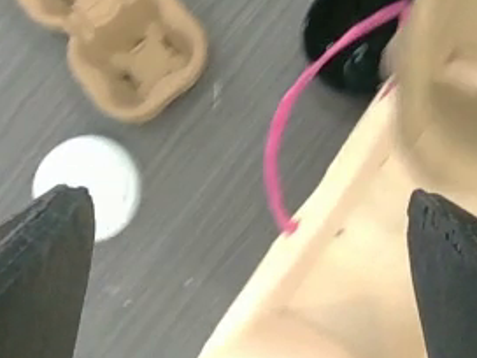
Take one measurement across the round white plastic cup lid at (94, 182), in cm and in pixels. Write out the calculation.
Real size ≈ 8.9 cm
Endpoints: (50, 152), (135, 211)
Size in pixels = √((135 − 50)² + (211 − 152)²) = 103 px
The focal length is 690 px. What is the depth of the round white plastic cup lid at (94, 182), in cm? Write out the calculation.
Depth = focal length × real size / size in pixels = 690 × 8.9 / 103 = 59.6 cm
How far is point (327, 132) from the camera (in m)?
0.57
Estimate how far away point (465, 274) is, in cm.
10.8
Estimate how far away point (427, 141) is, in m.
0.15
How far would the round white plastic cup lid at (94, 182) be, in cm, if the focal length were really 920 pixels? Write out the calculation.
Depth = focal length × real size / size in pixels = 920 × 8.9 / 103 = 79.5 cm
